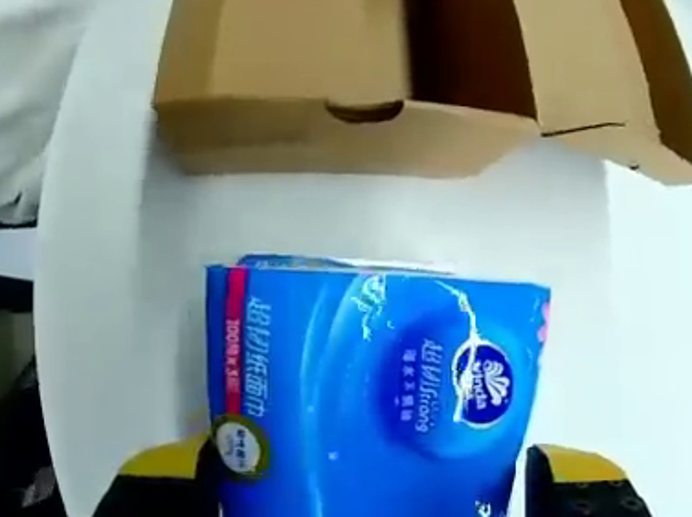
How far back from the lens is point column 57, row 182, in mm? 192mm.
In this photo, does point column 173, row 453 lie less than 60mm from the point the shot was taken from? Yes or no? No.
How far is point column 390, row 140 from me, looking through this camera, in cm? 16.6cm.
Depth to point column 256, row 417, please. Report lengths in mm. 84mm.
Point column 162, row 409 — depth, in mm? 195mm.
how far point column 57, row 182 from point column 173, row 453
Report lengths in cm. 20.0cm.
